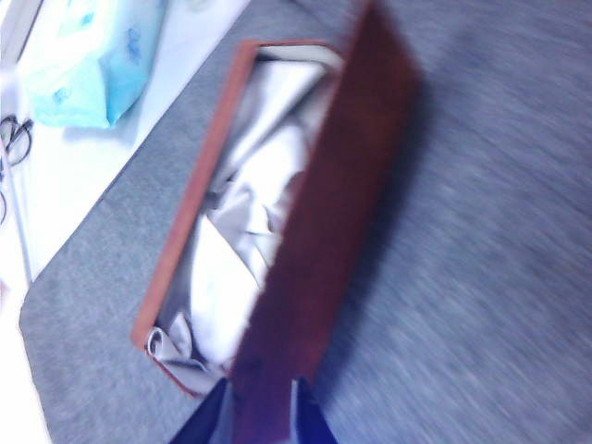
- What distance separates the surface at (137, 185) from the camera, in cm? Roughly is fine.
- roughly 29cm
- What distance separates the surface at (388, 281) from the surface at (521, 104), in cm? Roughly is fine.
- roughly 8cm
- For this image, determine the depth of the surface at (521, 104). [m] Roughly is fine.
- roughly 0.16m
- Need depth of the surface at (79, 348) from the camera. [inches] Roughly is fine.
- roughly 11in
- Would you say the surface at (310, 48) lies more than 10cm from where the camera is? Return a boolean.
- true
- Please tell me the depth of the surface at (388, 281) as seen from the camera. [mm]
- roughly 171mm
